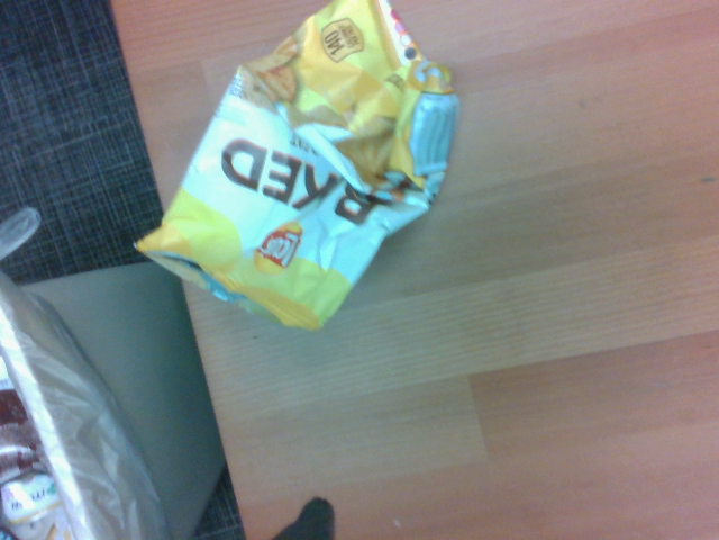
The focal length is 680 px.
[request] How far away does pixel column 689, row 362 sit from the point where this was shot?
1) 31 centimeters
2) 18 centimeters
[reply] 1
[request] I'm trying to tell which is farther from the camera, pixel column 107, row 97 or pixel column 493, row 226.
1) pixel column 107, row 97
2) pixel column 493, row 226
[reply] 1
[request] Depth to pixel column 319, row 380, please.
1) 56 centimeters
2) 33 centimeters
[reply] 2
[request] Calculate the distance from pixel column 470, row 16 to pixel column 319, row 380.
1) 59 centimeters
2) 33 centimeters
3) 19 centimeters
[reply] 3
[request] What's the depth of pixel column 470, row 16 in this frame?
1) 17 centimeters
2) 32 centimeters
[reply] 2
